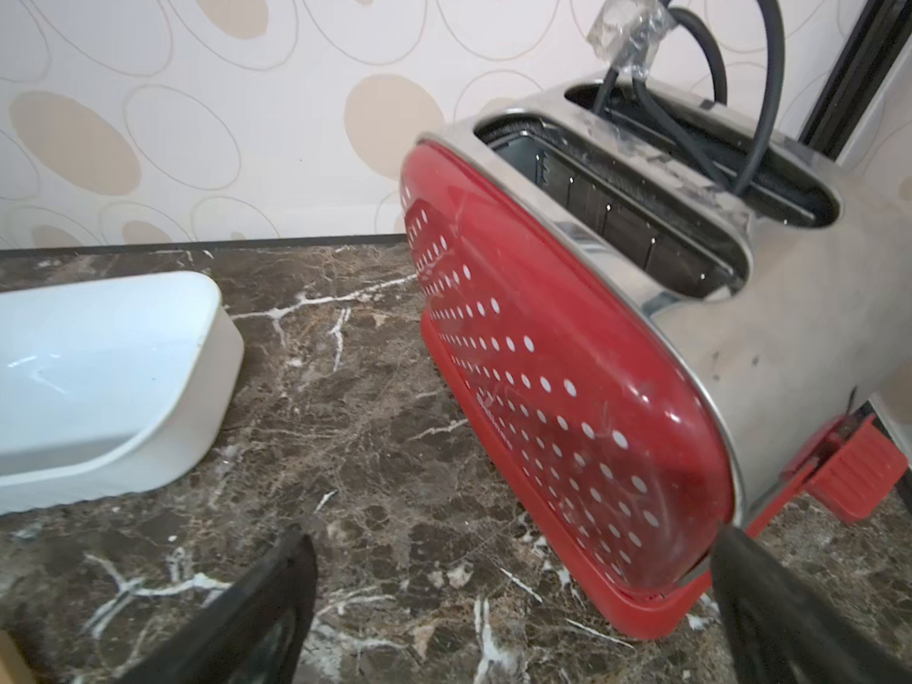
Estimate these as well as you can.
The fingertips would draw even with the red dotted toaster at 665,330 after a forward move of 5.0 cm.
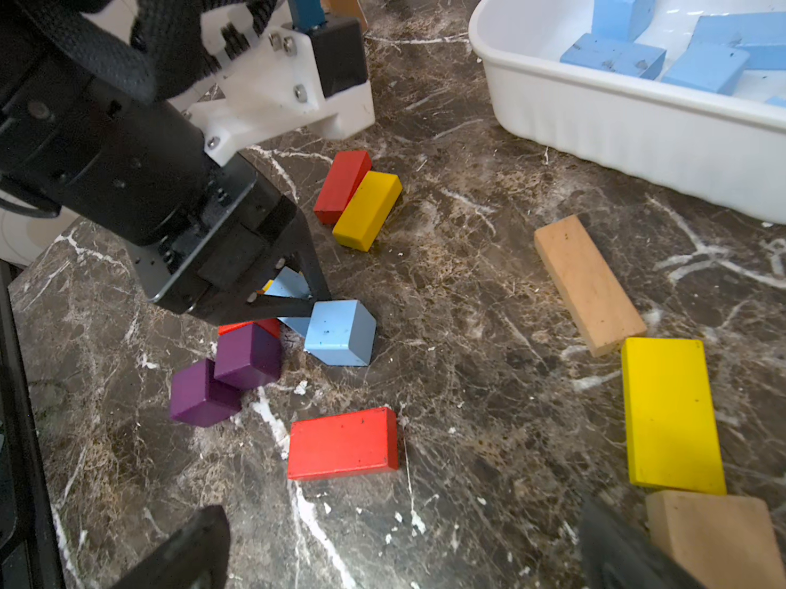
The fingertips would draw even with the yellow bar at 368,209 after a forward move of 20.8 cm.
